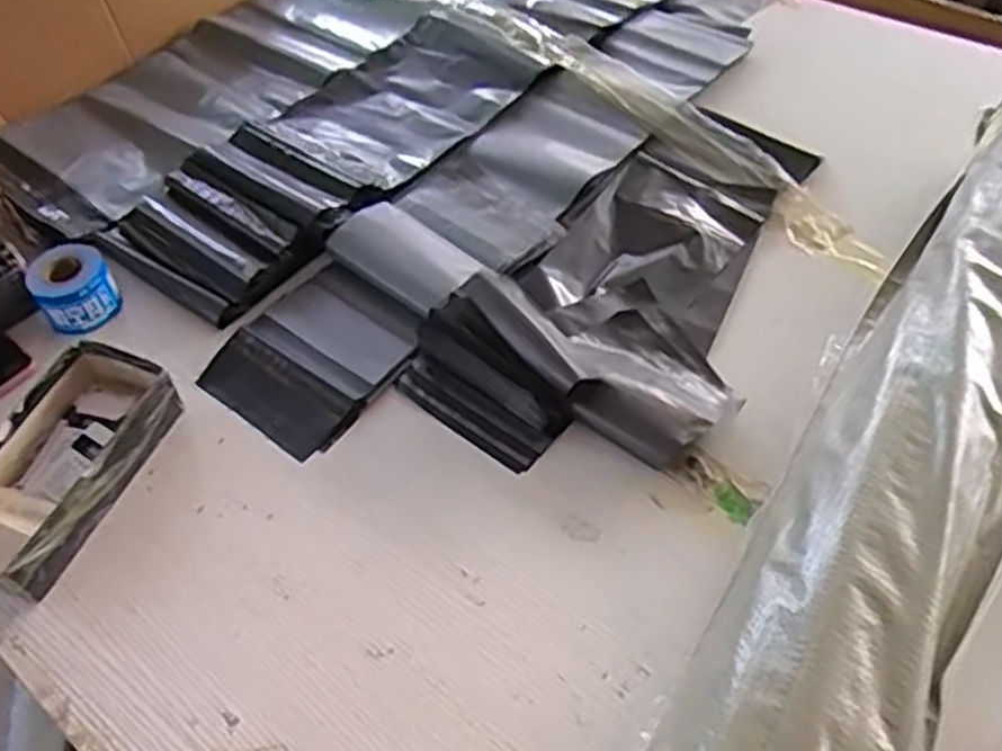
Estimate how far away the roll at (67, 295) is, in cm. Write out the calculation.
Edge pixels: (53, 247), (95, 331)
Physical size ~ 9.4 cm
Size in the image = sqrt((95 - 53)**2 + (331 - 247)**2) = 94 px
Focal length ~ 830 px
Depth = focal length * physical size / size in the image = 830 * 9.4 / 94 = 83.0 cm
